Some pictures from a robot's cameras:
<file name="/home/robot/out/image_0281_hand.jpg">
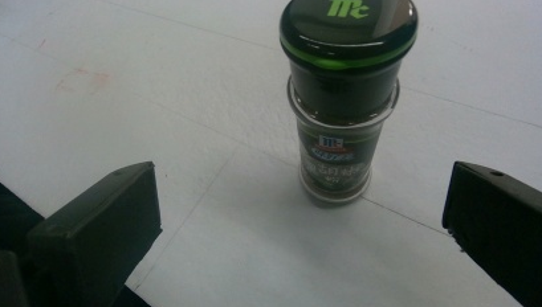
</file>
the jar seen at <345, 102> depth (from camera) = 94 millimeters
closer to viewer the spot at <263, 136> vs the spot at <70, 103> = the spot at <263, 136>
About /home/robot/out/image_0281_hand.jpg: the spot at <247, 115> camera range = 213 millimeters
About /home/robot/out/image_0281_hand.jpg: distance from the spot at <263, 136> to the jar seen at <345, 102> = 112 millimeters
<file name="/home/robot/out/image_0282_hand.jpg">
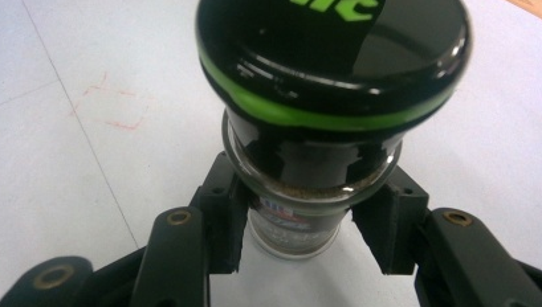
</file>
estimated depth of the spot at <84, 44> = 196 millimeters
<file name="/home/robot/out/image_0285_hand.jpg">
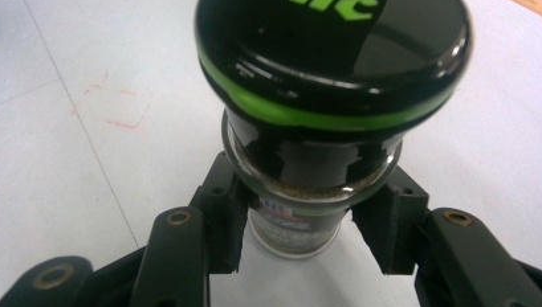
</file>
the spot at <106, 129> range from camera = 162 millimeters
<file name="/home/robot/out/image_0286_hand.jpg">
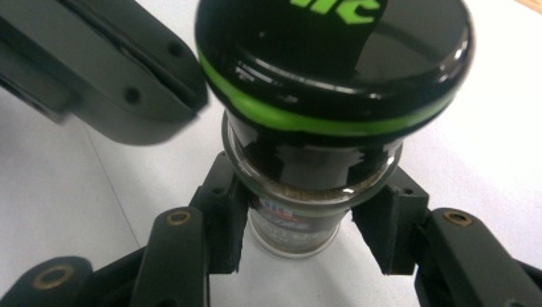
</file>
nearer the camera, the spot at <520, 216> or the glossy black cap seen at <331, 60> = the glossy black cap seen at <331, 60>
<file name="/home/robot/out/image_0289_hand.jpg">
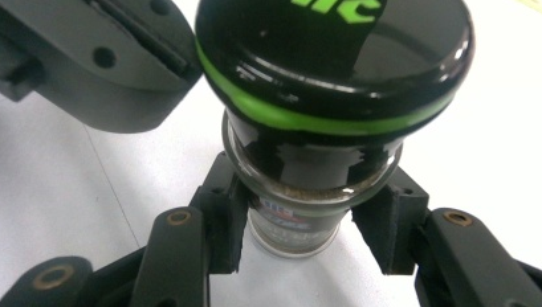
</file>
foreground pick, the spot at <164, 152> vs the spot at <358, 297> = the spot at <358, 297>
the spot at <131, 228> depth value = 134 millimeters
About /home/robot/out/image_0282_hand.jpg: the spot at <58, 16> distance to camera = 210 millimeters
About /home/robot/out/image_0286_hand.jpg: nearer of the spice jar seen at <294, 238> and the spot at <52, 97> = the spot at <52, 97>
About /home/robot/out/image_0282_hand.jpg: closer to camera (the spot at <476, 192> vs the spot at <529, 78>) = the spot at <476, 192>
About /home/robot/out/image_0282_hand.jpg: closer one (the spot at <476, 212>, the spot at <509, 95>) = the spot at <476, 212>
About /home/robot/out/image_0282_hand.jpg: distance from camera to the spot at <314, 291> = 120 millimeters
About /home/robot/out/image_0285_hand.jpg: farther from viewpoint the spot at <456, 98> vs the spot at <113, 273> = the spot at <456, 98>
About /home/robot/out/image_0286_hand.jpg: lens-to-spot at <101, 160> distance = 151 millimeters
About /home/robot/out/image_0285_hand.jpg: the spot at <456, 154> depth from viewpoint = 151 millimeters
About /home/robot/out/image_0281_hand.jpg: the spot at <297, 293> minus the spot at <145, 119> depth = -76 millimeters
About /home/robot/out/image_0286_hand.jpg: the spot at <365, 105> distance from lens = 30 millimeters
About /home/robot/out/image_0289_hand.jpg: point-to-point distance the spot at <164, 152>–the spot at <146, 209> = 31 millimeters
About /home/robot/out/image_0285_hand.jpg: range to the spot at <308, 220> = 65 millimeters
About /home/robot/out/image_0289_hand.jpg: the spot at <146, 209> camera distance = 138 millimeters
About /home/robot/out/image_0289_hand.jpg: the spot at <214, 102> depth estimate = 169 millimeters
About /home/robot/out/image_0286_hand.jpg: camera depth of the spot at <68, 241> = 131 millimeters
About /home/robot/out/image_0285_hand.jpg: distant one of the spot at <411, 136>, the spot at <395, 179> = the spot at <411, 136>
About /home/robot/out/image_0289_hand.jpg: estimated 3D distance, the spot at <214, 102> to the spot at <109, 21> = 130 millimeters
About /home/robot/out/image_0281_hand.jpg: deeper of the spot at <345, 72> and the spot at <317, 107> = the spot at <317, 107>
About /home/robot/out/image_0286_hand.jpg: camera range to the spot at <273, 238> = 96 millimeters
